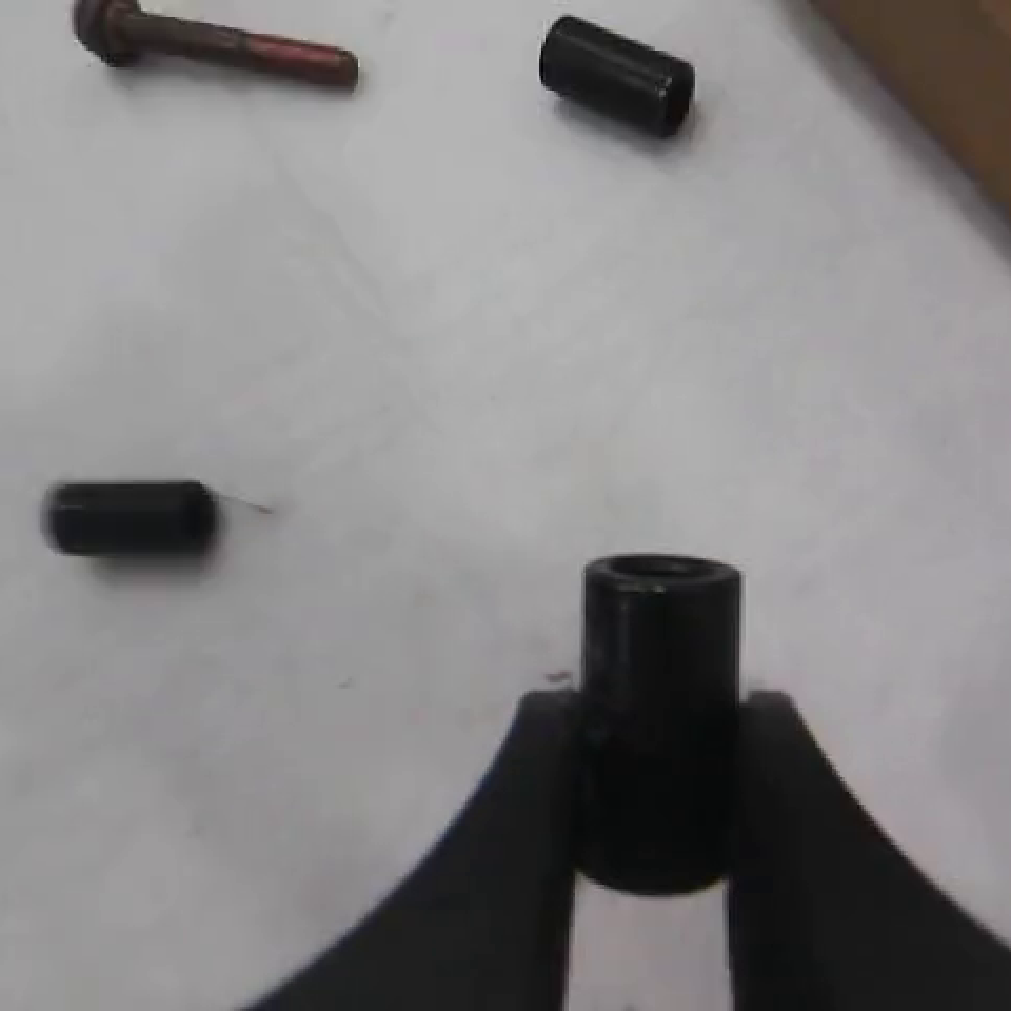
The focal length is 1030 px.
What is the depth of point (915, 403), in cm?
26.6
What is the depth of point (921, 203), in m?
0.276
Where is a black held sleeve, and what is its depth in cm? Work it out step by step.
Position in the image: (660, 635)
Opposite edges: (654, 894), (663, 555)
Size in the image = √((663 - 654)² + (894 - 555)²) = 339 px
True size ≈ 3.6 cm
Distance = focal length · true size / size in the image = 1030 · 3.6 / 339 = 10.9 cm
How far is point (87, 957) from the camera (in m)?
0.260
